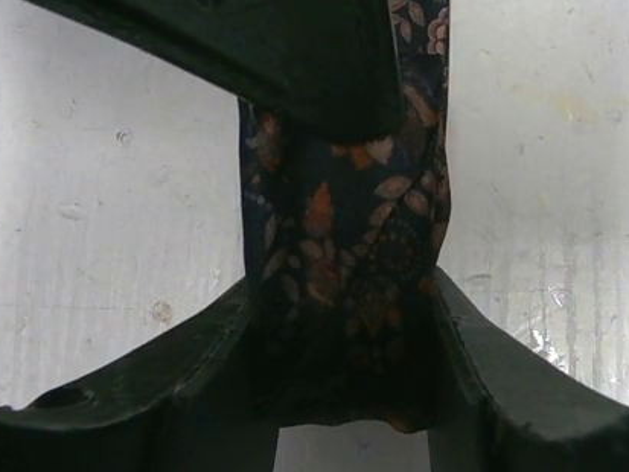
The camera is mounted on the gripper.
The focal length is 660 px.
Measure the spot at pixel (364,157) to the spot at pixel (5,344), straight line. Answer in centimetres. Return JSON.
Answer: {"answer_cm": 10.1}
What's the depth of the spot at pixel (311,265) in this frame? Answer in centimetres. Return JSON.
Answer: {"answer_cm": 11.4}
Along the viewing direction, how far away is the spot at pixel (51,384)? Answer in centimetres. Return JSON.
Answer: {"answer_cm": 15.8}
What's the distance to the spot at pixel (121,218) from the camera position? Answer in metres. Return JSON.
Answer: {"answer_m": 0.160}
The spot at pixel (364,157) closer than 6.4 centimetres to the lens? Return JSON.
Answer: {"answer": false}
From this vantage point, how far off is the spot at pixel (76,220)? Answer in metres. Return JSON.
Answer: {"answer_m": 0.161}
